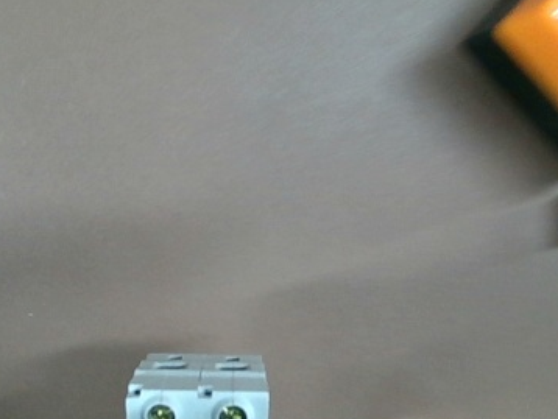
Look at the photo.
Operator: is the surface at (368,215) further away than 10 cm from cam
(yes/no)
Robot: Yes
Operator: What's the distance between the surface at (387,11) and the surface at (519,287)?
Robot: That's roughly 13.1 cm.
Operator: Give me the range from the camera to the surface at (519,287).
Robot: 26.9 cm from the camera.
